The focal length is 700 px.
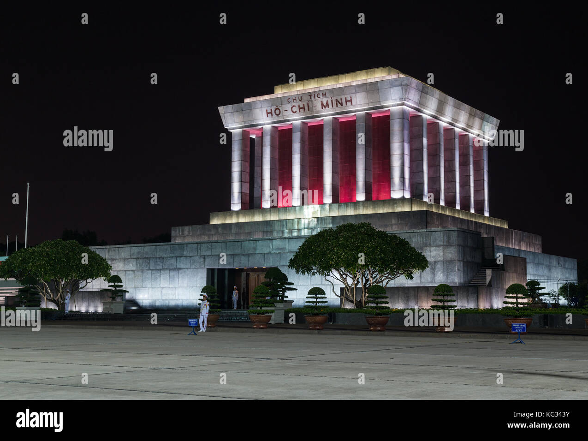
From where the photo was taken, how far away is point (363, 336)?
32.6m

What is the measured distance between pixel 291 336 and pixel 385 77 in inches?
1489

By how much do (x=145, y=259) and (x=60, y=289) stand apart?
30.1 feet

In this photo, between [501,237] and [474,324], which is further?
[501,237]

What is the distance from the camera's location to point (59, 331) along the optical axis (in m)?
36.1

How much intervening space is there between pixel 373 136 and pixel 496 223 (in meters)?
15.9

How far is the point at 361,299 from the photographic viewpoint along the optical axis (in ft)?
155

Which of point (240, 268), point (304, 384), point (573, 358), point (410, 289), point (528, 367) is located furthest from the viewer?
point (240, 268)

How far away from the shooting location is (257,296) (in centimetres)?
3975

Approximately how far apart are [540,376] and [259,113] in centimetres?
5900

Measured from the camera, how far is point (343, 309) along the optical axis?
43880 mm

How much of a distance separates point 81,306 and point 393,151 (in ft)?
103

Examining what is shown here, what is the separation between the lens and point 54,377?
46.4 ft

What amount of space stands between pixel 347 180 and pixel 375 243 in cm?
2704

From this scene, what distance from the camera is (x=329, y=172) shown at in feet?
217

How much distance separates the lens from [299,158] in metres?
67.4

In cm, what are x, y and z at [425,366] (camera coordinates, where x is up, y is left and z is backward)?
(-353, -317, -1680)

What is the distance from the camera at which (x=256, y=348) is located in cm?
2370

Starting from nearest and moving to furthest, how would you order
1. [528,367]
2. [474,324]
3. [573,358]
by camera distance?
[528,367] < [573,358] < [474,324]

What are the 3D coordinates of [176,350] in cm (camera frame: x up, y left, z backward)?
(-418, 379, -2243)

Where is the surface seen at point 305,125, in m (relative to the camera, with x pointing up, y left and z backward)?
(9.46, -1.20, -69.50)

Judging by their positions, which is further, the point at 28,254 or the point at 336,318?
the point at 28,254
